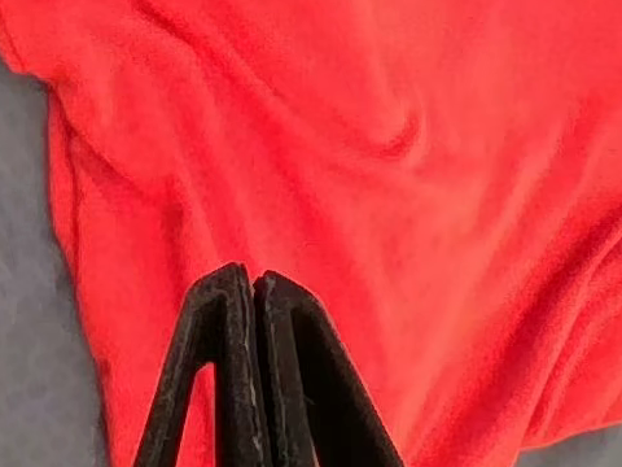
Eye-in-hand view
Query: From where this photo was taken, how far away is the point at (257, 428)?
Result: 9.3 centimetres
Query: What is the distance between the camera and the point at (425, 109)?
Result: 29.1 centimetres
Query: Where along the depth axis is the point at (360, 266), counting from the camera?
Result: 27.3 centimetres
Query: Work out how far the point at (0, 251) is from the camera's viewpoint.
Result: 23.9 centimetres
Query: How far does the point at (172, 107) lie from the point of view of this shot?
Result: 24.8 centimetres
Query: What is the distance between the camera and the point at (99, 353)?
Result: 25.6 centimetres
